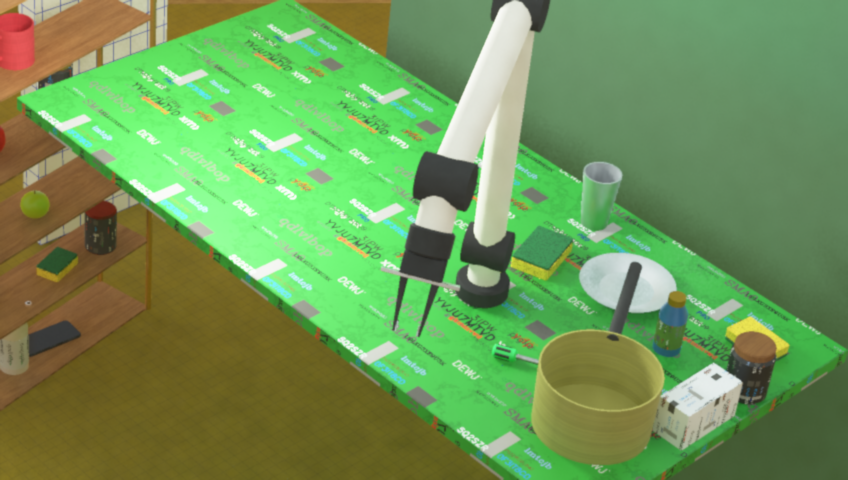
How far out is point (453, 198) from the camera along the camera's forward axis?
282.7 cm

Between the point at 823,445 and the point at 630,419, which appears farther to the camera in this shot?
the point at 823,445

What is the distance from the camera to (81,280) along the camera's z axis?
14.910ft

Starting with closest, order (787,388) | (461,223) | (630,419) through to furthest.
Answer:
(630,419), (787,388), (461,223)

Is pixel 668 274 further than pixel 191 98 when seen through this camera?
No

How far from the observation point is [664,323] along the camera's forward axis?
10.903 ft

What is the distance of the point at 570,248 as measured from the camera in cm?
356.2

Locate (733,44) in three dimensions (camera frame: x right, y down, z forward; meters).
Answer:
(0.593, -0.374, 3.797)

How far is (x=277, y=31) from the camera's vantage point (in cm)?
410.1

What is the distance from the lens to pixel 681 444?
3162mm

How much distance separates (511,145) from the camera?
10.616ft

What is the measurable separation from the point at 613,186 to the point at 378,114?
552mm

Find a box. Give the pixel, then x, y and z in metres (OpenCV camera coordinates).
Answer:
[697,406], at (0.434, 0.264, 3.146)

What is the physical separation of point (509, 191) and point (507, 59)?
1.189ft

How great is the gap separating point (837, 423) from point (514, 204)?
83.4 cm

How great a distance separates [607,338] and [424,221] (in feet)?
1.681

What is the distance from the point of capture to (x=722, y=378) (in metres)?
3.208

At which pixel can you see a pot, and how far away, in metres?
[598, 384], 3.271 metres

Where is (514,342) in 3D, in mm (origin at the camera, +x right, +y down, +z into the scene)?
(153, 173, 3350)
